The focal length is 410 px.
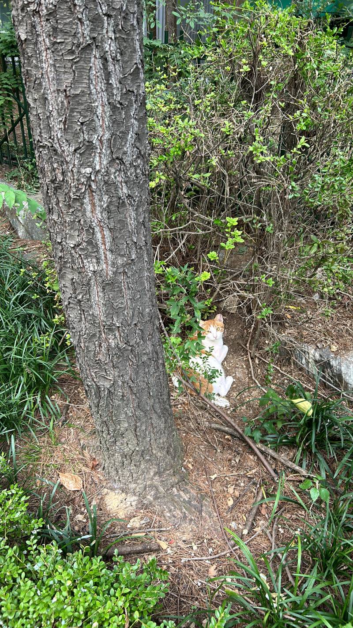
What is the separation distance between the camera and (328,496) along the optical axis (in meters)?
2.19

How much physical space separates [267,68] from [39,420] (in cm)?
275

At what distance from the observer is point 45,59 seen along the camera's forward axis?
1387 mm

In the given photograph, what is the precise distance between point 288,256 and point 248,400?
42.8 inches

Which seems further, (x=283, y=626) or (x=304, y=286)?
(x=304, y=286)

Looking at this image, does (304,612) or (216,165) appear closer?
(304,612)

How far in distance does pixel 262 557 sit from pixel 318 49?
2.94 m

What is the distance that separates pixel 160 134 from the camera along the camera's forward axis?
2660 mm

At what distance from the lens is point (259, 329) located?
10.3 feet

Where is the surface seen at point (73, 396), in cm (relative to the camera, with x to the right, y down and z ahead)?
(-72, 58, 286)

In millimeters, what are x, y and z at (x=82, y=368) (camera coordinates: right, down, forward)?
(-457, 264, 1983)

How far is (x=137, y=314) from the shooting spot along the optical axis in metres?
1.86

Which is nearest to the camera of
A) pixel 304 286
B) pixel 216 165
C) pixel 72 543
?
pixel 72 543

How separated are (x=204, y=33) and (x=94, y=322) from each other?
2.31m

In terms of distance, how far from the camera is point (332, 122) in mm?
2705

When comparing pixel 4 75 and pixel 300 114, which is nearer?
pixel 300 114

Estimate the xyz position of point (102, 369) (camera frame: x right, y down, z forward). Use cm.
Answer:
(-35, 26, 193)

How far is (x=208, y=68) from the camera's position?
9.40 feet

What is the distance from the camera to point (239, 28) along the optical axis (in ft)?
8.69

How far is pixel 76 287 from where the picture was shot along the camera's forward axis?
1759 millimetres

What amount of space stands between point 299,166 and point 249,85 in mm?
669

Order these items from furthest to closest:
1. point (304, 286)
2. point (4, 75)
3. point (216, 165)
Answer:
1. point (4, 75)
2. point (304, 286)
3. point (216, 165)

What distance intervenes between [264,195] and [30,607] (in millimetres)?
2591
